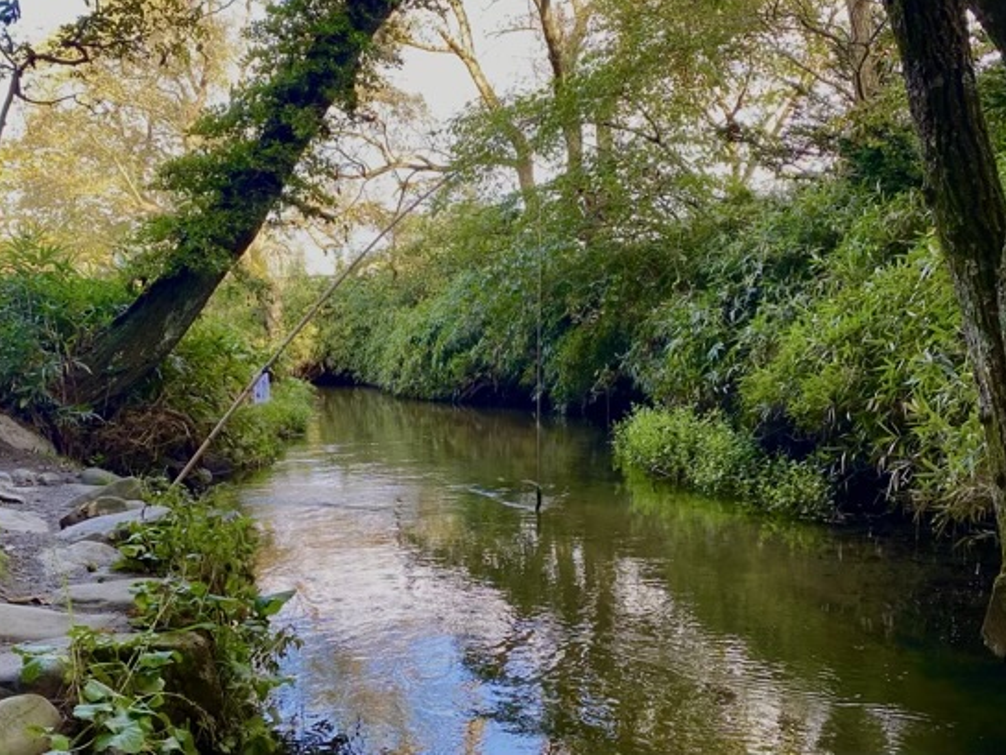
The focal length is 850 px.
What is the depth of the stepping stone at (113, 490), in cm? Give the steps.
Edge pixels: (74, 503), (143, 497)
Actual span ≈ 34.5 cm
Span in pixels = √((143 − 74)² + (503 − 497)²) = 69 px
Distance = focal length × actual span / span in pixels = 850 × 34.5 / 69 = 425.0 cm
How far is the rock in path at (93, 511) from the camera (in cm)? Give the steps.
Edge pixels: (59, 521), (126, 500)
Actual span ≈ 31.8 cm
Span in pixels = √((126 − 59)² + (521 − 500)²) = 70 px
Distance = focal length × actual span / span in pixels = 850 × 31.8 / 70 = 386.1 cm
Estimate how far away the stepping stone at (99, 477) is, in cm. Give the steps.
Edge pixels: (78, 474), (121, 477)
Actual span ≈ 25.0 cm
Span in pixels = √((121 − 78)² + (477 − 474)²) = 43 px
Distance = focal length × actual span / span in pixels = 850 × 25.0 / 43 = 494.2 cm
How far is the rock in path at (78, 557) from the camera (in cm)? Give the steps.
Edge pixels: (41, 563), (118, 555)
Actual span ≈ 28.9 cm
Span in pixels = √((118 − 41)² + (563 − 555)²) = 77 px
Distance = focal length × actual span / span in pixels = 850 × 28.9 / 77 = 319.0 cm
